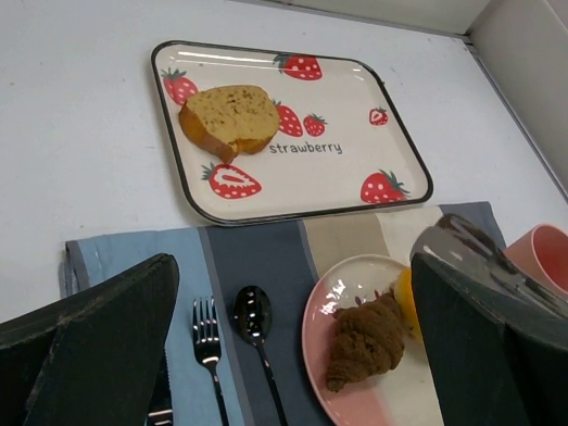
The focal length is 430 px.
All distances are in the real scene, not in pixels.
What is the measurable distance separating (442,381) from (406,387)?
1.154 ft

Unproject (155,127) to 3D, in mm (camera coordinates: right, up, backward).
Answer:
(-142, 95, -483)

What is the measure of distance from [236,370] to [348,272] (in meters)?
0.162

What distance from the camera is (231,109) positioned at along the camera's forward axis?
1.660 feet

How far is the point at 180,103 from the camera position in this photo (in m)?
0.510

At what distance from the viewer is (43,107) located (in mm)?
445

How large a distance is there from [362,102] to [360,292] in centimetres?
31.4

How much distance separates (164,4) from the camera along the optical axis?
1.944 ft

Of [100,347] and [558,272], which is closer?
[100,347]

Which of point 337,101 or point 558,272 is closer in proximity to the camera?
point 558,272

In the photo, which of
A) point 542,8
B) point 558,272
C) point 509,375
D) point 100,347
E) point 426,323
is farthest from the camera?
point 542,8

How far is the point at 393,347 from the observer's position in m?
0.395

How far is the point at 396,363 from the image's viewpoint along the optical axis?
39.9cm

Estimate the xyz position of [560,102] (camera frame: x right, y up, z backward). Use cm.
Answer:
(54.0, 21.5, -79.0)

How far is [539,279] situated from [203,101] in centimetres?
41.2

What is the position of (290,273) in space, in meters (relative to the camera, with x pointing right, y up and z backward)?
(0.007, -0.063, -0.448)

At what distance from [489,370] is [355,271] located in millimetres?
395

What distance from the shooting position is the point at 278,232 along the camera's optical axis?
46.4 centimetres

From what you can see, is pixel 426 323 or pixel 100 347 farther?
pixel 426 323

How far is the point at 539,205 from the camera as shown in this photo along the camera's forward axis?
69.7 centimetres

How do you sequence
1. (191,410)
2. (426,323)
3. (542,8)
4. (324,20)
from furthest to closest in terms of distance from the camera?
(542,8)
(324,20)
(191,410)
(426,323)

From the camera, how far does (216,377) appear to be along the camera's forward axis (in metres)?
0.371

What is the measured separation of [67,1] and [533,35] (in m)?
0.830
